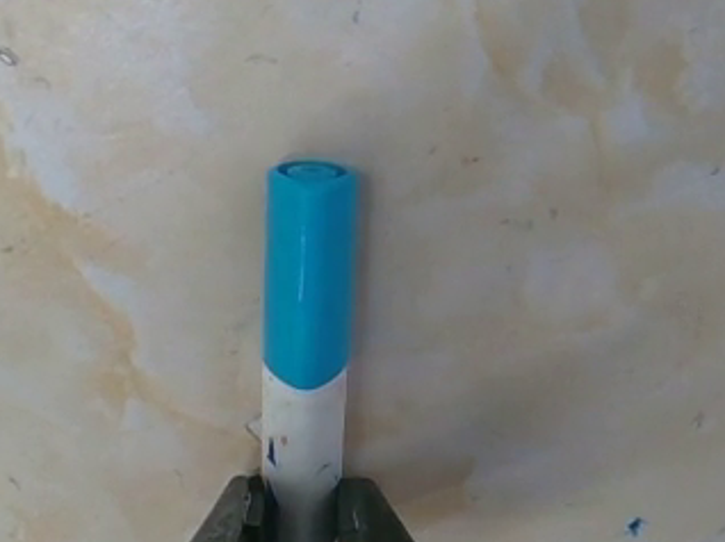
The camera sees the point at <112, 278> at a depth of 134 millimetres.
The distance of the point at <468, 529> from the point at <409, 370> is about 33 millimetres.
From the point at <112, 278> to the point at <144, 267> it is 5 millimetres.
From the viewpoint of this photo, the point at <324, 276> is 122 millimetres away.
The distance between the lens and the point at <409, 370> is 139 millimetres.
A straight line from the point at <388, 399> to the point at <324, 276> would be 29 millimetres long.
